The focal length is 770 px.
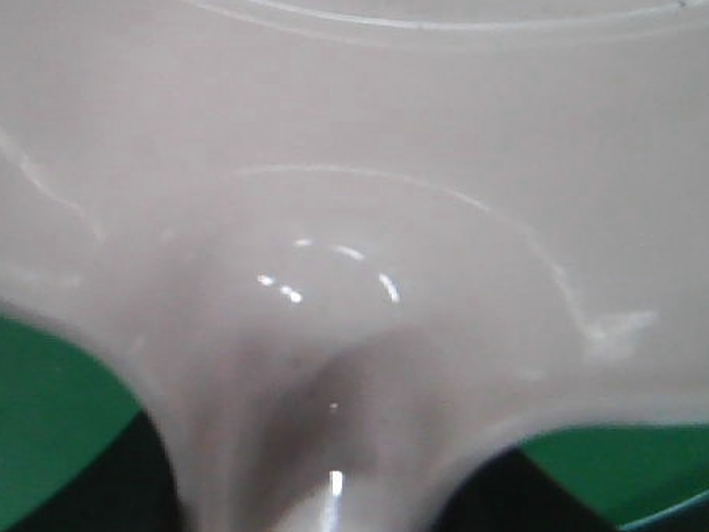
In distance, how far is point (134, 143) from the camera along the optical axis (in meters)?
0.117

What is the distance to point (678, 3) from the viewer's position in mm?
117

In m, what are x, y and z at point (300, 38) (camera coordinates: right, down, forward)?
(-0.009, -0.037, 0.122)

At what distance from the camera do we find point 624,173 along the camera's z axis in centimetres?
11.8

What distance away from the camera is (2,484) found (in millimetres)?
287

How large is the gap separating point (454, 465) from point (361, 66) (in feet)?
0.207

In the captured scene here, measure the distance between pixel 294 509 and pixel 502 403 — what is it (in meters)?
0.038

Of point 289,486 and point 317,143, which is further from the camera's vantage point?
point 317,143

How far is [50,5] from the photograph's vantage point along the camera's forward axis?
0.117 meters

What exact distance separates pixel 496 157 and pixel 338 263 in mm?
30

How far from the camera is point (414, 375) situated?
10.6cm

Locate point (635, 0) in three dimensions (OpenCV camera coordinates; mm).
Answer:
(42, -40, 117)

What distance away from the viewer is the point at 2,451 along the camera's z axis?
26.9cm

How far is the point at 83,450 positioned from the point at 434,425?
180mm

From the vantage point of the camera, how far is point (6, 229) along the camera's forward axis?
123 mm

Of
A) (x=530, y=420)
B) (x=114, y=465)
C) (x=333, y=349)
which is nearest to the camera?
(x=114, y=465)

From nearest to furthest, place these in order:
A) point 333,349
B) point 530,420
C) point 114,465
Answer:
point 114,465 → point 333,349 → point 530,420

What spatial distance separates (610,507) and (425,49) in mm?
148

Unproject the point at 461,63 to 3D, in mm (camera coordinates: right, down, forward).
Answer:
(17, -32, 122)

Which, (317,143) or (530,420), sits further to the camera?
(530,420)

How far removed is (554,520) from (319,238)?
5.5 cm

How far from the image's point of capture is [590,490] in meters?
0.211

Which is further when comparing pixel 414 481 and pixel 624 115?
pixel 624 115
